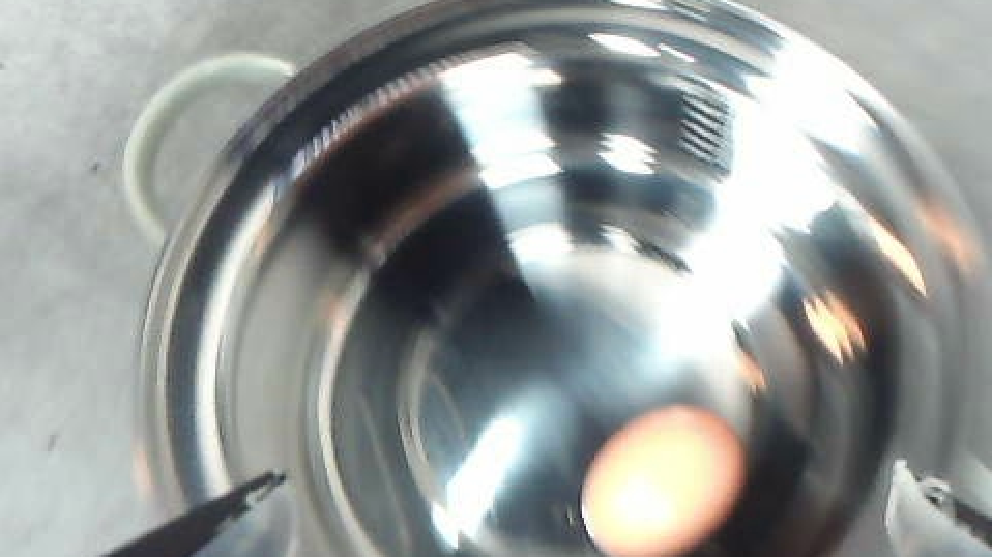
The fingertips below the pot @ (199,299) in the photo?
Yes.

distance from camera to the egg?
I'd say 33.8 cm.

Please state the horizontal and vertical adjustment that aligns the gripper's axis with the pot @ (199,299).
You'd move 11.8 cm to the left and 2.1 cm down.

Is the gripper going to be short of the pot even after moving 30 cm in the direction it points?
No.

